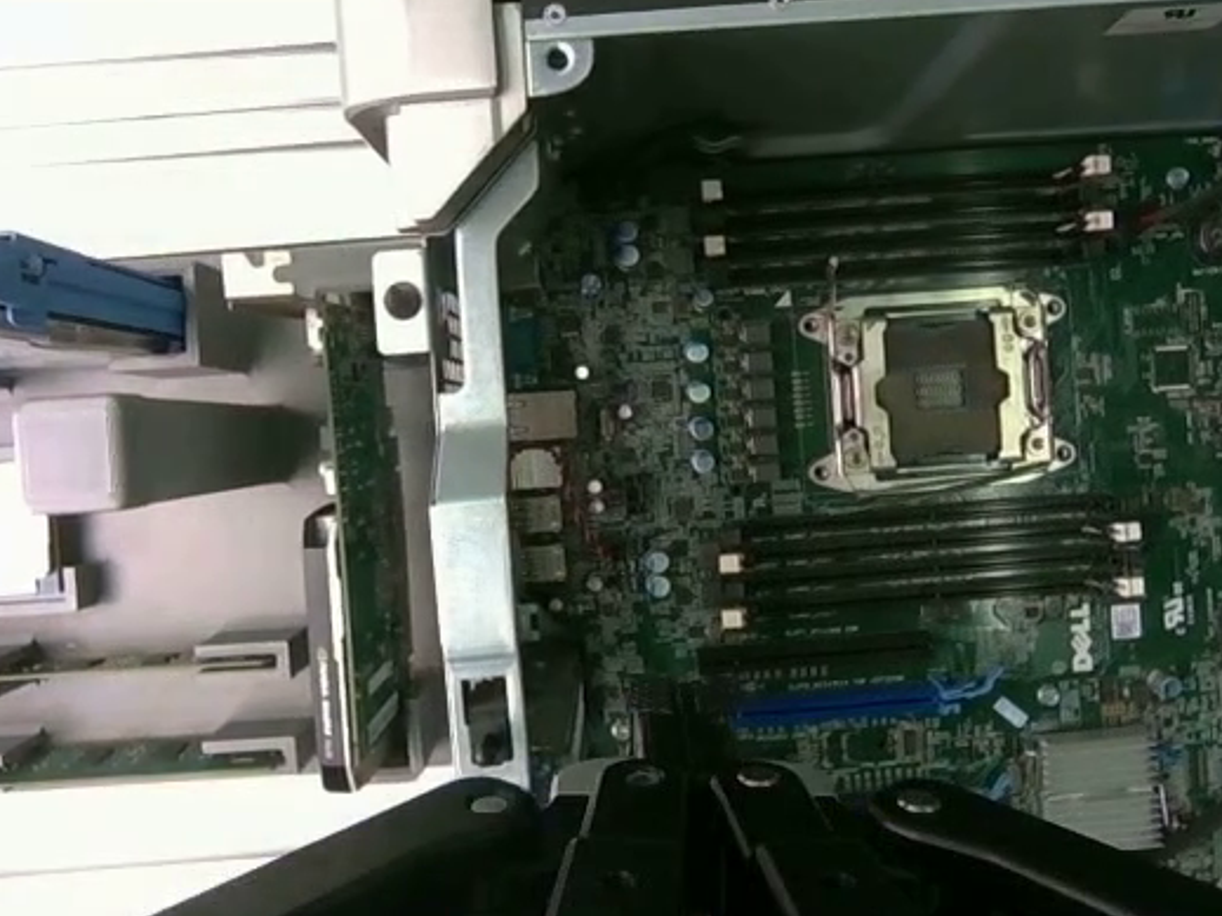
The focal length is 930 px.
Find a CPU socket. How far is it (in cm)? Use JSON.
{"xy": [940, 370], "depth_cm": 35.2}
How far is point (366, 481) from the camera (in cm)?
31.3
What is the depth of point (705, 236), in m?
0.339
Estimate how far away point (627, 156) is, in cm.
33.1
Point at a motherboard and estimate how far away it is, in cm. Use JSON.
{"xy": [907, 450], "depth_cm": 35.1}
